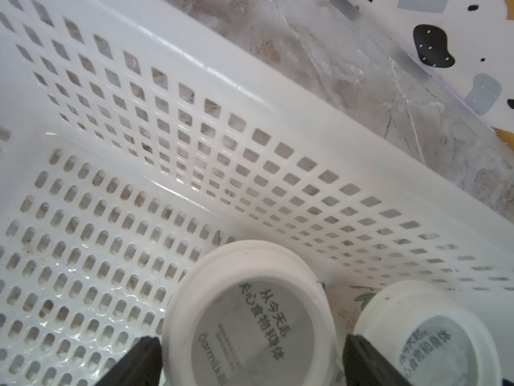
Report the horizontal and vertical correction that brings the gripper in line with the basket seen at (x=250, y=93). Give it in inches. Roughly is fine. left: 0 inches, up: 3 inches
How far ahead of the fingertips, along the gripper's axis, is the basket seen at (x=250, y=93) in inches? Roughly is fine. 1 inch
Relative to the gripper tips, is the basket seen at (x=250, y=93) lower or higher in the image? higher
